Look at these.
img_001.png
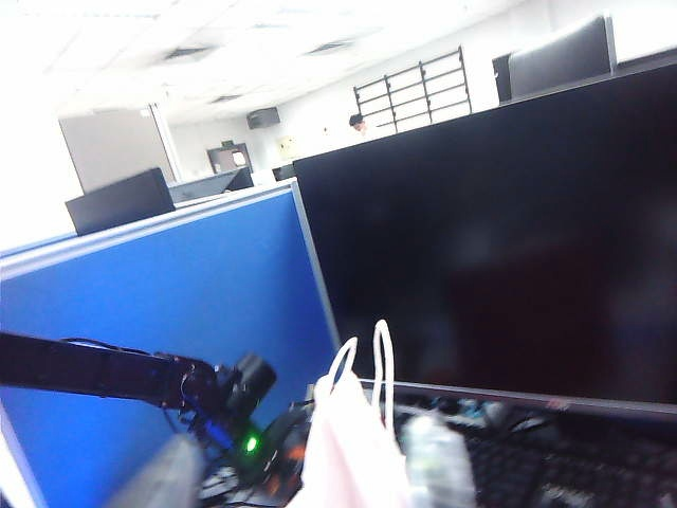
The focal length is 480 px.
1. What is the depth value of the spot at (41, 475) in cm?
67.6
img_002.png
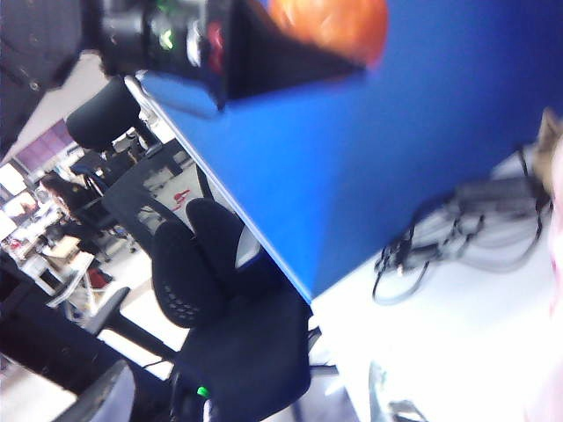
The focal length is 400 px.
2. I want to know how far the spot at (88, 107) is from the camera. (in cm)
129.2
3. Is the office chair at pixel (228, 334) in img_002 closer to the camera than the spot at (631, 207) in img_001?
Nope
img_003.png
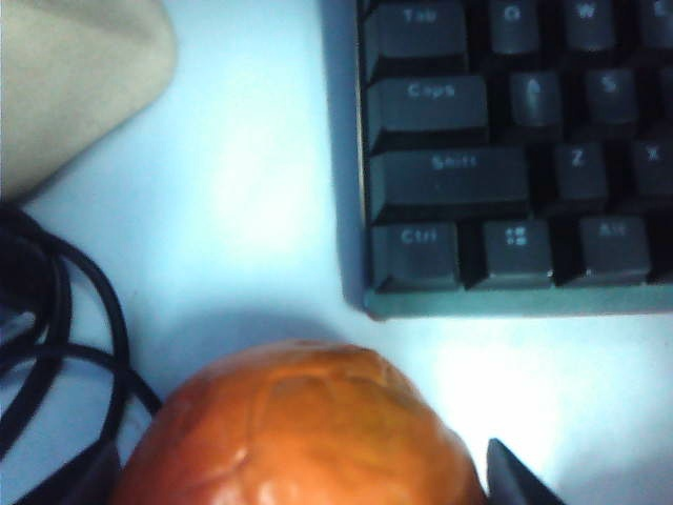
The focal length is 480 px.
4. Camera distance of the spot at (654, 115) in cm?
12.2
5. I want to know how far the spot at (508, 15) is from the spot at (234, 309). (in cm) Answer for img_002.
113.3
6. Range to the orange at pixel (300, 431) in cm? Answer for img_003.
7.1
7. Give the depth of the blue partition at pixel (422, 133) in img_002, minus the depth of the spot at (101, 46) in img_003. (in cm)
49.4
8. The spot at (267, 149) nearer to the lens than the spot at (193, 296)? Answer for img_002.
Yep
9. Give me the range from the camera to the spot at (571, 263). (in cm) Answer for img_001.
52.2
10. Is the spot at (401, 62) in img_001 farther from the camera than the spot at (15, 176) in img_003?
Yep
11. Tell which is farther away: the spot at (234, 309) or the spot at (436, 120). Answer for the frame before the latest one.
spot at (234, 309)
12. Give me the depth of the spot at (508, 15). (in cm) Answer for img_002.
59.8
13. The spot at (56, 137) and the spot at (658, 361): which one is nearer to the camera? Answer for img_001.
spot at (658, 361)
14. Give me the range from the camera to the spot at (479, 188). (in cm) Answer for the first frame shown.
55.2
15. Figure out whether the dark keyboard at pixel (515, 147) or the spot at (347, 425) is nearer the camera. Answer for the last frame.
spot at (347, 425)
